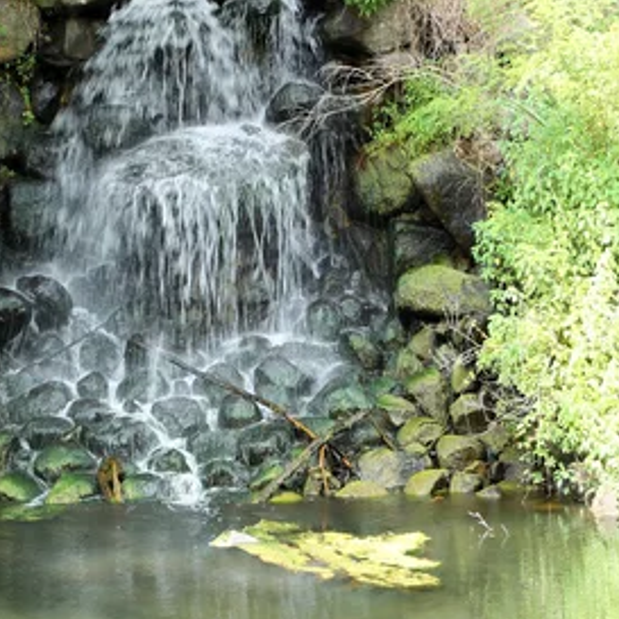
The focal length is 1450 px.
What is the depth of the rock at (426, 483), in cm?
1100.0
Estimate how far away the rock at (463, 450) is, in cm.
1124.2
